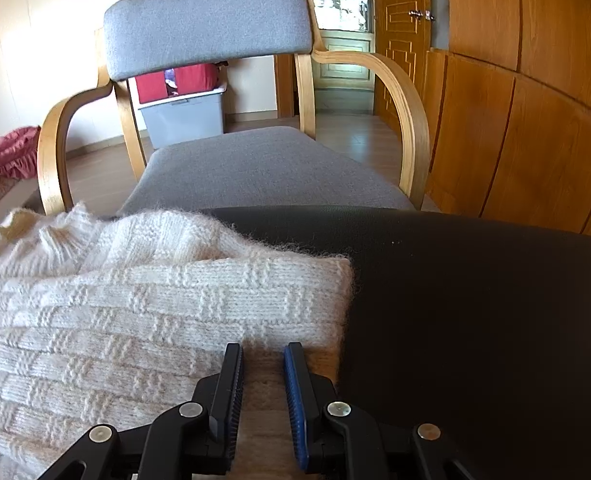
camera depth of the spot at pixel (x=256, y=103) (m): 2.130
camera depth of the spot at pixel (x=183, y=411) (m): 0.068
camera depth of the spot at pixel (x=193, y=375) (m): 0.107
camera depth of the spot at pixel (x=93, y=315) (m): 0.121
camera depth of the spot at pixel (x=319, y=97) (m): 2.597
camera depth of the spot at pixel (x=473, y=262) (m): 0.185
